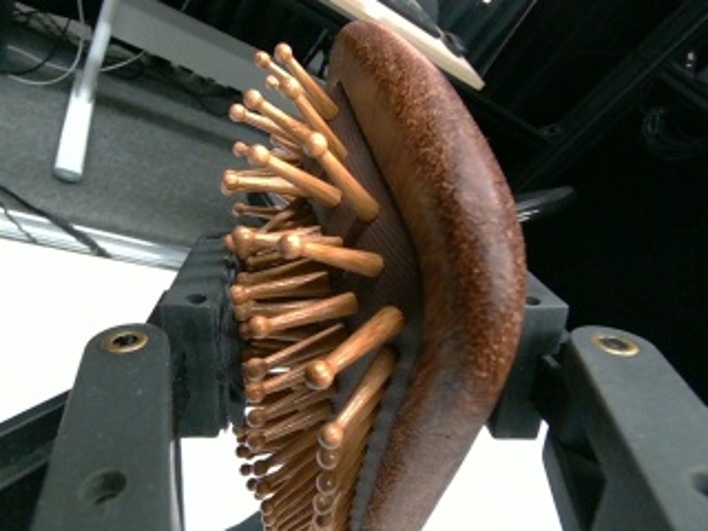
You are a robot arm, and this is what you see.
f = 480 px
Query: how far away is the spot at [89, 240] from the camera in this shot
No need to be exact.
Result: Around 1.2 m.
Query: The spot at [58, 191] — depth? No need to be exact.
Result: Depth: 1.2 m.
Query: please estimate depth for the spot at [222, 63]
No need to be exact.
Result: I'd say 1.5 m.
Query: Camera-wise, the spot at [357, 198] or the spot at [620, 56], which is closer?
Result: The spot at [357, 198].
Query: Between the spot at [310, 58] and the spot at [620, 56], what's the distance? No need to be exact.
Result: Straight line: 1.0 m.
Query: When you look at this picture and think about how far things are from the camera, which would you say is nearer, the spot at [591, 397] or the spot at [310, 58]?
Result: Going with the spot at [591, 397].
Query: Between the spot at [222, 63] and the spot at [58, 191], what's the distance? No need to be exact.
Result: About 0.7 m.
